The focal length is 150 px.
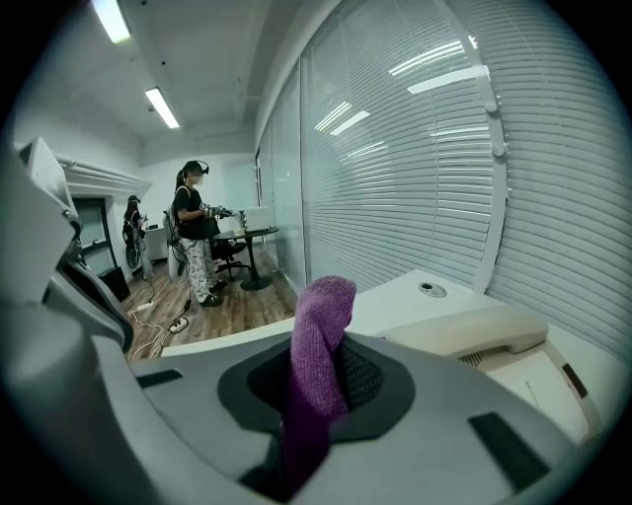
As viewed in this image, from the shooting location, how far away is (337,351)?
79 mm

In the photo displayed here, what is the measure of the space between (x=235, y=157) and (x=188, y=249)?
3.189 meters

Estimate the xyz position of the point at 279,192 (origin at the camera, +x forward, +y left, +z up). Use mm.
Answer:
(1685, 452, 748)

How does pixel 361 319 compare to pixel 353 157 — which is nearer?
pixel 361 319

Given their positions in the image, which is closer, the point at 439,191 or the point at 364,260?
the point at 439,191

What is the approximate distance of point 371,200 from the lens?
21.74 inches

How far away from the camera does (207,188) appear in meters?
3.143

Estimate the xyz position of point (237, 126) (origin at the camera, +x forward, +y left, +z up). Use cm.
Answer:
(292.2, 210.3, 337.6)

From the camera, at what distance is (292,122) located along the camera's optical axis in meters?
1.055

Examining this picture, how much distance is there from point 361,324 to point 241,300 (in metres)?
1.761

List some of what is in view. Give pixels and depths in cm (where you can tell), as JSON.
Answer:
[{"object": "handset", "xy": [473, 330]}, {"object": "purple cloth", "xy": [320, 346], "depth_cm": 7.1}]

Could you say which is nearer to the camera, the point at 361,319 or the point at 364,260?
the point at 361,319

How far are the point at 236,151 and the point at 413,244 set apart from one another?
4.510m

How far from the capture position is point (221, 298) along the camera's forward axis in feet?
5.401

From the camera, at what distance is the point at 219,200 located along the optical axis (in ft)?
11.008

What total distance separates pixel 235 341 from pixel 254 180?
4272mm

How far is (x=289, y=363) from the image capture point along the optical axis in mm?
70

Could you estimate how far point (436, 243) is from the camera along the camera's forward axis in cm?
36.0
